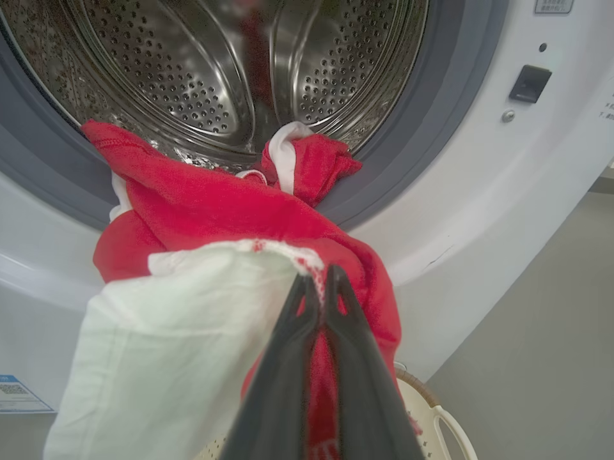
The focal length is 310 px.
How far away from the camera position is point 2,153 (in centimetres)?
20.1

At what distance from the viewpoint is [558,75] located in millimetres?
198

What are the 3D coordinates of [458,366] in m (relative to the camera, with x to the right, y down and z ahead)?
(0.286, 0.258, 0.555)

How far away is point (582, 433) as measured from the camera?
48.3cm

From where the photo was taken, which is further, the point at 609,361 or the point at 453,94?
the point at 609,361

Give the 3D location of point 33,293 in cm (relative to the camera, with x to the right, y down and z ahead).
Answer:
(-23.1, 5.4, 26.1)

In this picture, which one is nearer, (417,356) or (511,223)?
(511,223)

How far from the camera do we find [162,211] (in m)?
0.199

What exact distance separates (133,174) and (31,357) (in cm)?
27.8

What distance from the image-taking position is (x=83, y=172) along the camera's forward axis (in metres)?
0.242

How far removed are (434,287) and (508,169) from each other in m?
0.136

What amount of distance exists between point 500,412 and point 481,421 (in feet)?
0.155

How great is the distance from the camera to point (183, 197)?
194 mm

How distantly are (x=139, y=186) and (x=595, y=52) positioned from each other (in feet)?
0.989

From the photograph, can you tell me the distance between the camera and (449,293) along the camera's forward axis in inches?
12.88

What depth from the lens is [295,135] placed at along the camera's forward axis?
0.909ft

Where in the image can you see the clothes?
(230, 217)

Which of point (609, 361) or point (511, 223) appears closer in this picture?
point (511, 223)
